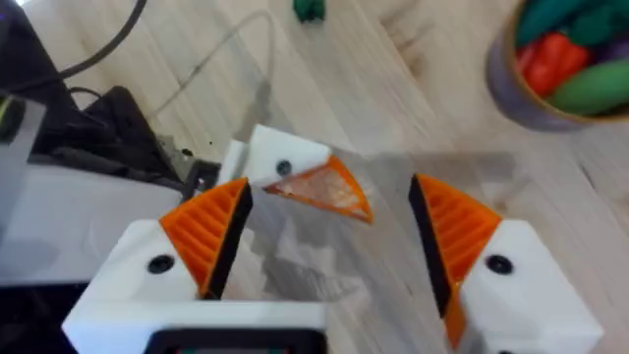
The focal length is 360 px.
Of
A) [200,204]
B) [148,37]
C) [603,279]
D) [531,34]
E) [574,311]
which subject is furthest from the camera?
[148,37]

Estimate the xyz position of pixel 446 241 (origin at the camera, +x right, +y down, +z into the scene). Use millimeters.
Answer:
(45, 25, 128)

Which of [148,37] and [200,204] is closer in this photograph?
[200,204]

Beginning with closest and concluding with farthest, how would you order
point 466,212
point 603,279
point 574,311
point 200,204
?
point 574,311
point 466,212
point 200,204
point 603,279

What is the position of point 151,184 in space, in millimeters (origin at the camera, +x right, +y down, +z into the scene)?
(-99, 7, 212)

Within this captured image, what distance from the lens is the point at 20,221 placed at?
0.519 ft

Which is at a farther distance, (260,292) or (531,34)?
(260,292)

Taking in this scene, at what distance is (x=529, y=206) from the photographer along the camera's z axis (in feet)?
1.195

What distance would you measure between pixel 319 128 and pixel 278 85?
0.224ft

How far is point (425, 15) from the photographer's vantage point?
376mm

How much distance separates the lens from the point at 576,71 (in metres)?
0.305

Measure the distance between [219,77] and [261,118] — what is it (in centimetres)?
7.0

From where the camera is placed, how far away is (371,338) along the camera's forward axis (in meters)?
0.396

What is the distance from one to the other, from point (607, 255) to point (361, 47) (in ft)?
1.062

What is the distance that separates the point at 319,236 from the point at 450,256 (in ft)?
0.943

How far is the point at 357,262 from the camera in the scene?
396 mm

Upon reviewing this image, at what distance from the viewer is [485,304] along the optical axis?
9.9 cm

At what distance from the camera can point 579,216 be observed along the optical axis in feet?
1.169

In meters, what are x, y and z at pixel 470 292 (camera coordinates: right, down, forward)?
(0.043, 0.035, 0.103)

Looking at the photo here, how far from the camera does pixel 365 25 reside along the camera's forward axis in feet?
1.268

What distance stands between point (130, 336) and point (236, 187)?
0.079 meters

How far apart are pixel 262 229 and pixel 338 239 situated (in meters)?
0.088

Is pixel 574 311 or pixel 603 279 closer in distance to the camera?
pixel 574 311
